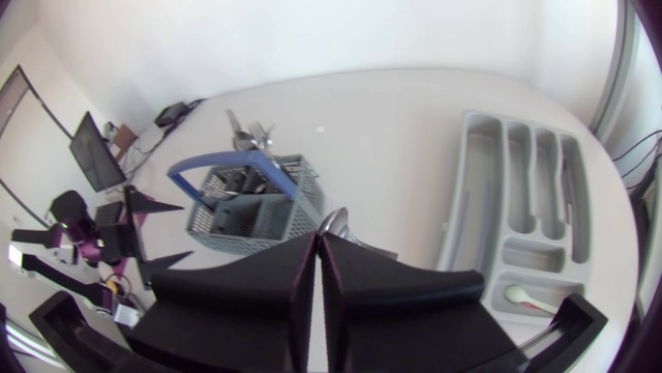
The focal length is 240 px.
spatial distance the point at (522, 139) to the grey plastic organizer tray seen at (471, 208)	19.7 cm.
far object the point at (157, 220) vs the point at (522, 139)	The point at (157, 220).
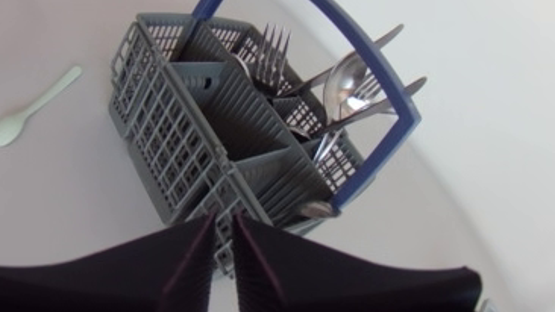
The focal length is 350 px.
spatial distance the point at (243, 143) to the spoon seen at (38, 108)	20.8 cm.
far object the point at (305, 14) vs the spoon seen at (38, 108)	The point at (305, 14).
